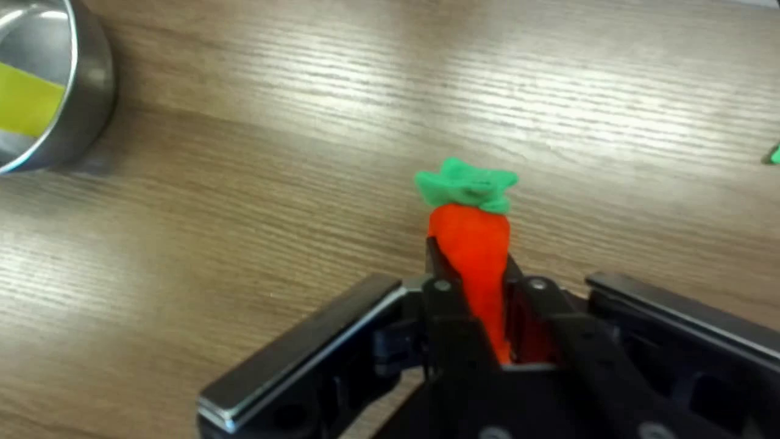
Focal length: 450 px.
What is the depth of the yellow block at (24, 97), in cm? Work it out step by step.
Actual size ≈ 3.1 cm
Opposite edges: (11, 131), (33, 75)
Size in the image = √((33 − 11)² + (131 − 75)²) = 60 px
Depth = focal length × actual size ÷ size in the image = 450 × 3.1 ÷ 60 = 23.2 cm
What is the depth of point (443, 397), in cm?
8.1
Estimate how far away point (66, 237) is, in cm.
26.0
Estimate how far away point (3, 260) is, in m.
0.264
